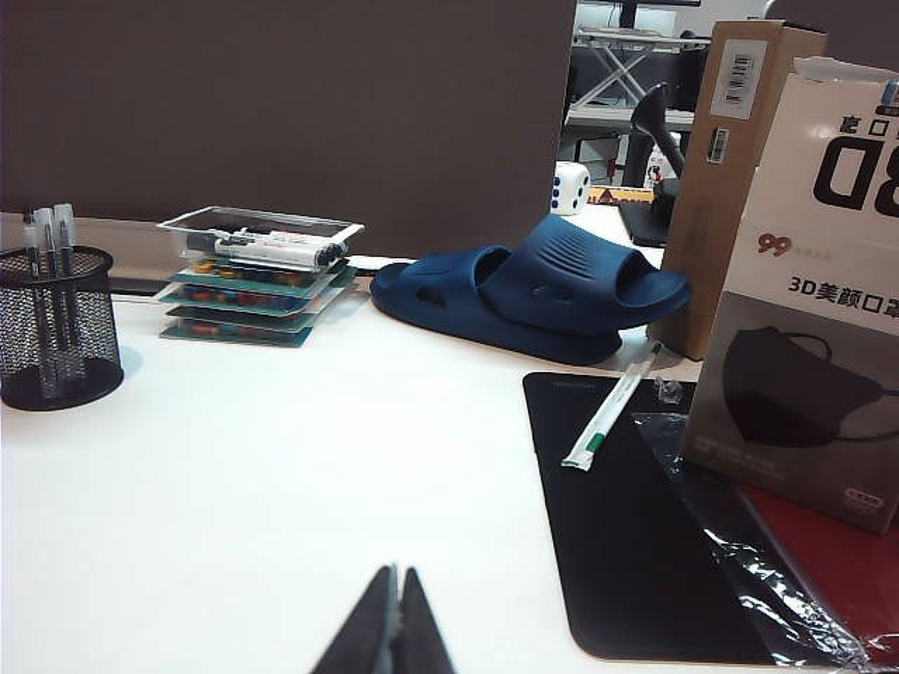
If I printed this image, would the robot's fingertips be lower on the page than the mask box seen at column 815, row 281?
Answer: Yes
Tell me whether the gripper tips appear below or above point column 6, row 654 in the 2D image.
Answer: Above
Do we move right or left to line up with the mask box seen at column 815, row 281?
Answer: Right
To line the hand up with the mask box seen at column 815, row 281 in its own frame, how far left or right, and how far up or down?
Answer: Right 20.2 cm, down 7.9 cm
